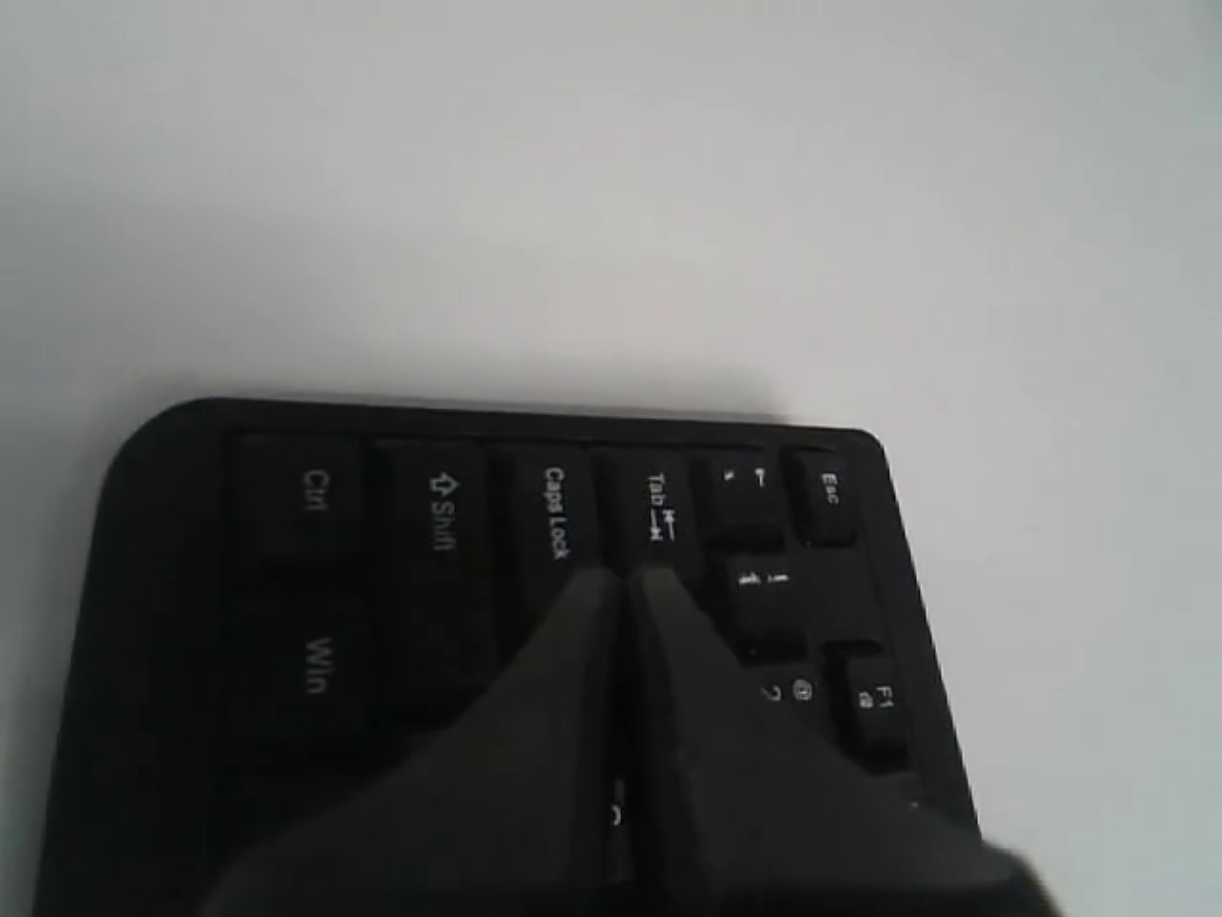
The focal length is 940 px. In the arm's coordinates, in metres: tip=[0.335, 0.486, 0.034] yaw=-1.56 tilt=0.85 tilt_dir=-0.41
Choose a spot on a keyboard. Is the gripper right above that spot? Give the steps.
Keyboard: at (438, 518)
Spot straight below the gripper: (504, 713)
Error right in the image ~ -0.020 m
Error up in the image ~ 0.025 m
Image right, in the arm's axes = (cos(yaw), sin(yaw)) = (cos(-1.56), sin(-1.56)) = (0.011, -1.000)
Image up, in the arm's axes = (-sin(yaw), cos(yaw)) = (1.000, 0.011)
Move = error right * image right + error up * image up = -0.020 * (0.011, -1.000) + 0.025 * (1.000, 0.011) = (0.025, 0.020) m
Target = tip + move = (0.335, 0.486) + (0.025, 0.020) = (0.360, 0.506) m
Length of the move = sqrt(0.025**2 + 0.020**2) = 0.032 m
Lined up (within 0.02 m)? 0.032 >= 0.02, so no
